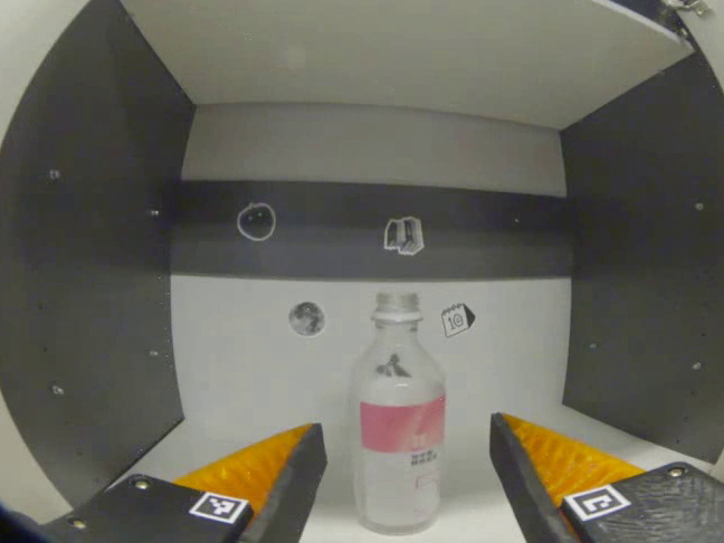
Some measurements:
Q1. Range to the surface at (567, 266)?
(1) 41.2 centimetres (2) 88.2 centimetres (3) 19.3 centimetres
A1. 1

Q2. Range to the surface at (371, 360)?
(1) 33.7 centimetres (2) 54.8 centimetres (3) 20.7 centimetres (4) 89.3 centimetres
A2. 3

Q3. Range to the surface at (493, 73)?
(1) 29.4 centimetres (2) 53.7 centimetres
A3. 1

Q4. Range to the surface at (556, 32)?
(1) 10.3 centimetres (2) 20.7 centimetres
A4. 2

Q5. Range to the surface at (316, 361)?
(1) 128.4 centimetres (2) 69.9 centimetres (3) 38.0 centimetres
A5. 3

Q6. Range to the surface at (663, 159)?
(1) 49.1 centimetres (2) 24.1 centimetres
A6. 2

